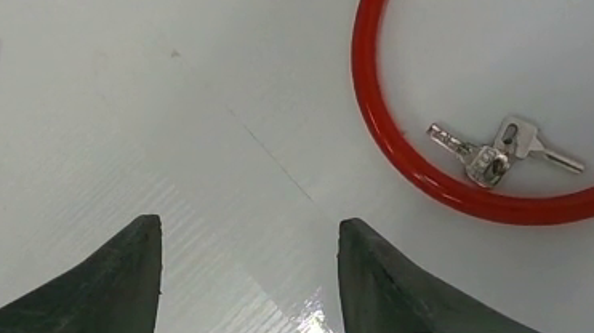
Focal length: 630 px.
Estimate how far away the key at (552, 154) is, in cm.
27.1
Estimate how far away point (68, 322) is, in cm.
8.4
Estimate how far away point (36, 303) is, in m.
0.094
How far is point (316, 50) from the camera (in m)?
0.323
